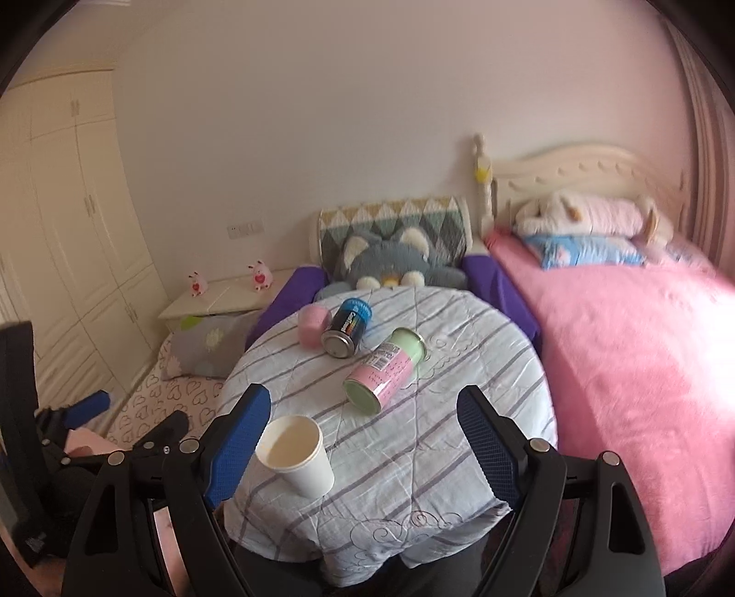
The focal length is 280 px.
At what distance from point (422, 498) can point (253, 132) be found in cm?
162.5

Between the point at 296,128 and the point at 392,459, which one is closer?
the point at 392,459

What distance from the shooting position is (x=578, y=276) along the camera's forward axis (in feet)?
2.765

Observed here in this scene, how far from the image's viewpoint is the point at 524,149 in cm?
105.2

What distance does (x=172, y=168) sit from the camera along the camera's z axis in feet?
4.330

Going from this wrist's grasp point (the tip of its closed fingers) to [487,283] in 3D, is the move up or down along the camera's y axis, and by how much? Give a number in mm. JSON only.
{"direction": "up", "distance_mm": 145}

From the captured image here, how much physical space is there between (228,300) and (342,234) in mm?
727

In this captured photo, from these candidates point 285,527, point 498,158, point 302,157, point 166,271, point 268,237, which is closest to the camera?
point 285,527

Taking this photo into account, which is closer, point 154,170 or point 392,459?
point 392,459

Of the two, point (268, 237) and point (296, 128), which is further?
point (268, 237)

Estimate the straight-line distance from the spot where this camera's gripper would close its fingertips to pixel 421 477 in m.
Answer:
0.227

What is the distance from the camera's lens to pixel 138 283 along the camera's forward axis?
61.96 inches

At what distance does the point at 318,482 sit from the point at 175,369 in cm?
128.8

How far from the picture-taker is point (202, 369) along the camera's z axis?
1.164 m

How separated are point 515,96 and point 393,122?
2.086ft

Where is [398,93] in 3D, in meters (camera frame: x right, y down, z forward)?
(0.167, -1.029, 1.015)

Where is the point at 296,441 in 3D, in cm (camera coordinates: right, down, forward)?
(-6.9, 13.2, 27.0)

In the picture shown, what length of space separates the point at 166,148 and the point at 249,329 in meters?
1.345

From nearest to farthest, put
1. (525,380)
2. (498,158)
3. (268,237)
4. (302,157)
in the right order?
1. (525,380)
2. (498,158)
3. (302,157)
4. (268,237)

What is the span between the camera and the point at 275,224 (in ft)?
4.815

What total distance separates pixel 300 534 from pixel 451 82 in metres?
1.582

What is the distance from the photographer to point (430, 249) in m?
1.139

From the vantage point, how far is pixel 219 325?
1.239m

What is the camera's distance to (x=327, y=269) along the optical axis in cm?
129.2

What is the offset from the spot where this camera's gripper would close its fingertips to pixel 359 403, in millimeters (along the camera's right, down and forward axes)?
(-6, 89, 259)

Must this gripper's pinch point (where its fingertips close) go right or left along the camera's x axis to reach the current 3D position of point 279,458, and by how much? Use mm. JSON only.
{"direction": "left", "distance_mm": 85}

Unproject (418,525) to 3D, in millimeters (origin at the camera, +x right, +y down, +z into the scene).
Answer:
(60, 229, 242)
